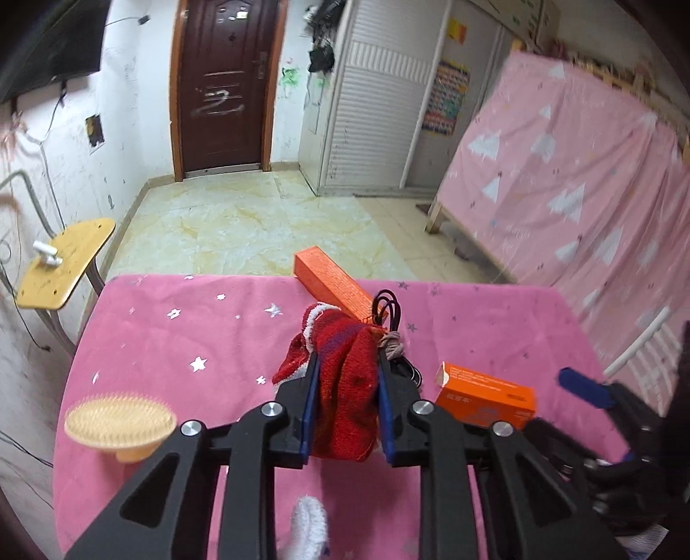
which is deeper the point at [154, 353] or the point at [541, 142]
Format: JSON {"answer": "point at [541, 142]"}
Camera distance of the point at [233, 243]? Answer in m. Format: JSON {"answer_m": 1.43}
Please report the distance between the lens and the point at [494, 266]. Answer in m. Format: JSON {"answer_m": 1.44}
Compute the depth of the point at [327, 473] in camera coordinates. Answer in m. Format: JSON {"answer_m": 0.13}
What is the depth value of the point at [347, 262]? Answer in m. Format: JSON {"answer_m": 1.47}
Along the viewing direction, how far away is the point at [159, 190]? Answer in m. Format: JSON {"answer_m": 1.75}
